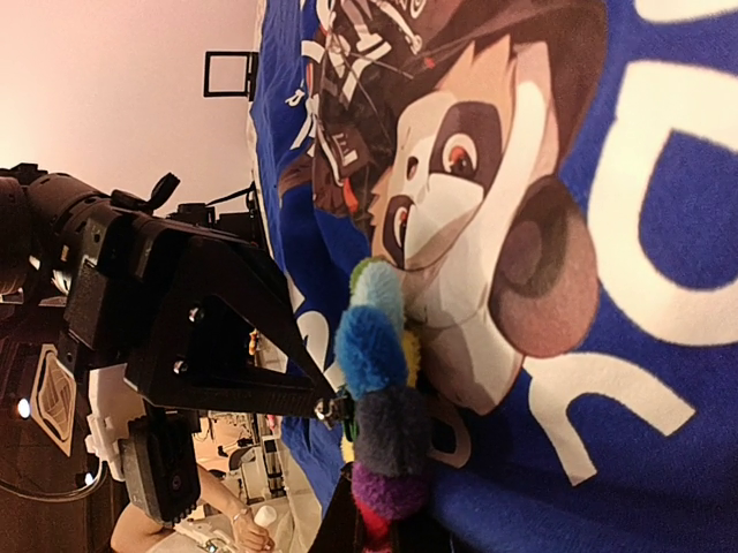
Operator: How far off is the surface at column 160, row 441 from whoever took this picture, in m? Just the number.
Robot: 0.149
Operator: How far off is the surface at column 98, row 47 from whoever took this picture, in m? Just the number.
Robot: 0.475
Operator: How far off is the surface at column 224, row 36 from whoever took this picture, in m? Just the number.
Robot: 0.557
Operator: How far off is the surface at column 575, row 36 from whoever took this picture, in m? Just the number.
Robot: 0.048
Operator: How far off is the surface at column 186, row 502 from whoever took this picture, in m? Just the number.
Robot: 0.158
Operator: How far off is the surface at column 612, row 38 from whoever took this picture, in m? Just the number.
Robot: 0.042
